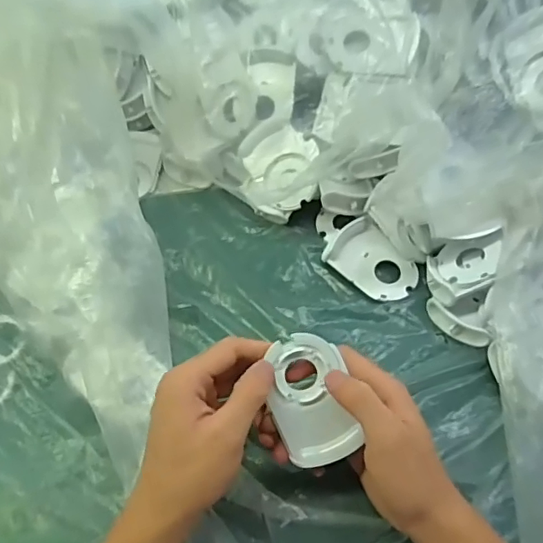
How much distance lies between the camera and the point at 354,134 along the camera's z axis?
468 mm

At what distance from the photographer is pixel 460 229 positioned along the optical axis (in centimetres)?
43.8

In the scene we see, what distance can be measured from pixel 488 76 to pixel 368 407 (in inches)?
12.16

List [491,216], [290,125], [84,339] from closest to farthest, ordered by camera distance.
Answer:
[84,339]
[491,216]
[290,125]

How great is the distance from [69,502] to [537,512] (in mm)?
321

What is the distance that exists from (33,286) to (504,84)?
1.391 feet

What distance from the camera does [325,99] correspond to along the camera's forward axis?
500 millimetres

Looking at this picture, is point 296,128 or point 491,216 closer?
point 491,216

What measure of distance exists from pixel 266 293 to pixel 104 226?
14.7 centimetres

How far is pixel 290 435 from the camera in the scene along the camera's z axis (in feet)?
1.131

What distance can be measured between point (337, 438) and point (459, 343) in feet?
0.489

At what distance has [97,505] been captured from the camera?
0.371 meters

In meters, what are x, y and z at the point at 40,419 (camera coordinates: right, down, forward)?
(-0.172, 0.112, 0.397)

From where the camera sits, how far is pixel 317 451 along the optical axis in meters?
0.345

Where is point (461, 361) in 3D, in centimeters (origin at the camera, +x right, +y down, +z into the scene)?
(15.3, 7.4, 42.4)

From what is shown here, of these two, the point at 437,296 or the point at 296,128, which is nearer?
the point at 437,296

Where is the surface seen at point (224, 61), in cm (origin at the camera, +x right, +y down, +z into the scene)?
(-4.4, -19.6, 51.6)

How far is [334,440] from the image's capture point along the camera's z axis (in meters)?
0.345

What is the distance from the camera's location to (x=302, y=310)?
45.6 centimetres

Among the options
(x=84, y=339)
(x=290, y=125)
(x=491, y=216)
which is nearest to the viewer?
(x=84, y=339)

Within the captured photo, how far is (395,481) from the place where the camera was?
300mm

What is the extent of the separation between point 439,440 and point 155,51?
0.402 metres

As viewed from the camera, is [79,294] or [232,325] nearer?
[79,294]
